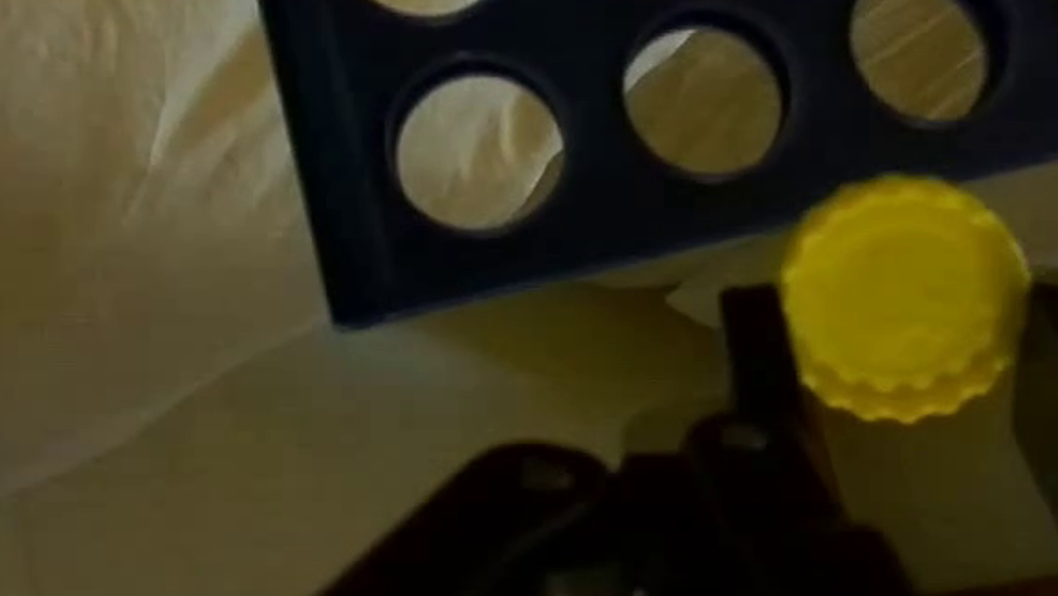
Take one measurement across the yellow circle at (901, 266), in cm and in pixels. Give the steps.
Actual size ≈ 3.0 cm
Edge pixels: (879, 178), (938, 414)
Apparent size = √((938 − 879)² + (414 − 178)²) = 243 px
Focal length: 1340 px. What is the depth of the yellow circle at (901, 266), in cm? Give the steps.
Depth = focal length × actual size / apparent size = 1340 × 3.0 / 243 = 16.5 cm
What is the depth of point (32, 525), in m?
1.278
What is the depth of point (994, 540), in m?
2.089
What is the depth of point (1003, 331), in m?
0.167
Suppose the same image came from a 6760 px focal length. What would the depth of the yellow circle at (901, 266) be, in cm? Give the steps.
Depth = focal length × actual size / apparent size = 6760 × 3.0 / 243 = 83.5 cm
